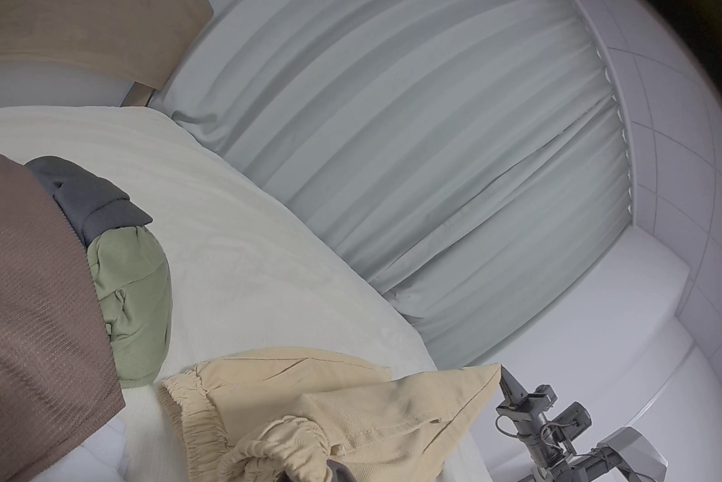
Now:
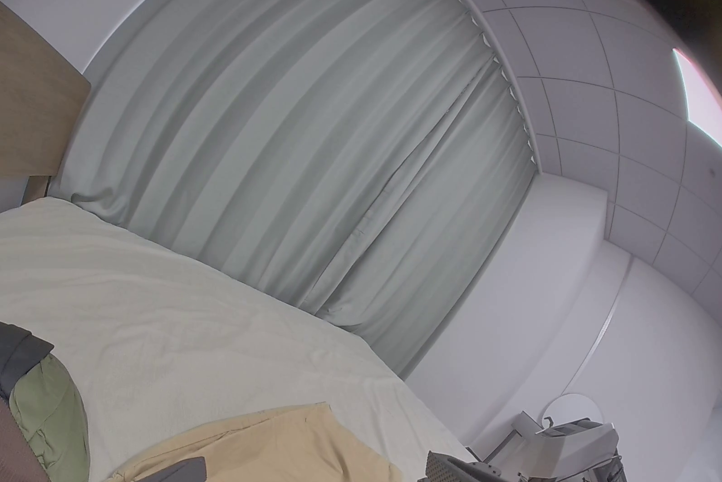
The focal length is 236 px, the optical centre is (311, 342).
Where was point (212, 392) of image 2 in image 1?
[301, 326]
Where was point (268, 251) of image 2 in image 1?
[356, 218]
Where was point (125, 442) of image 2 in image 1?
[211, 343]
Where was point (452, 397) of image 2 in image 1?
[485, 421]
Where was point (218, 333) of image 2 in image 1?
[305, 275]
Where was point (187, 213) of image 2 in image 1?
[287, 158]
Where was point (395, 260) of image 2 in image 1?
[476, 265]
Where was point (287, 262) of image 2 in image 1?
[371, 234]
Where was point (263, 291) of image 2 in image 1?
[340, 256]
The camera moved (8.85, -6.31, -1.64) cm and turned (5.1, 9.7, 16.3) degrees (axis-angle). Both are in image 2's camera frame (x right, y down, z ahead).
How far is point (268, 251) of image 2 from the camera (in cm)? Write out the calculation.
Same point in image 1: (356, 218)
Lens distortion: too large to triangulate
Depth ~ 112.7 cm
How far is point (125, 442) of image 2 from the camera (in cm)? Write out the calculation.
Same point in image 1: (211, 343)
Lens distortion: too large to triangulate
Depth ~ 21.6 cm
